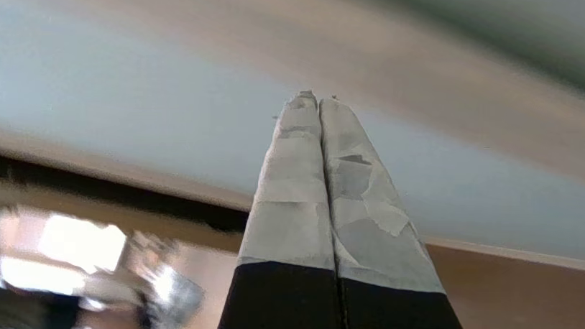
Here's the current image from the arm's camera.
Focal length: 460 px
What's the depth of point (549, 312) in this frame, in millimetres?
In this image, the depth of point (549, 312) is roughly 873 mm.

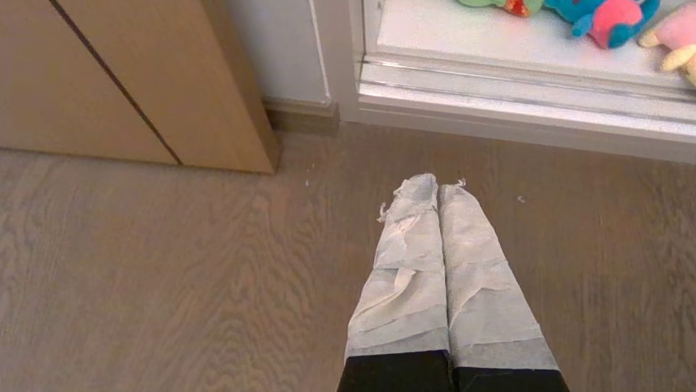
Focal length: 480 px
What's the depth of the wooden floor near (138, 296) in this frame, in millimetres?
In this image, the depth of the wooden floor near (138, 296) is roughly 771 mm.

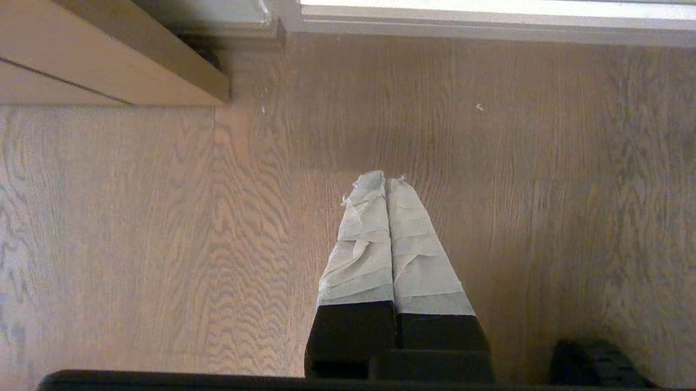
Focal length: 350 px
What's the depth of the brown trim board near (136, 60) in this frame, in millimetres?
In this image, the depth of the brown trim board near (136, 60) is roughly 364 mm.

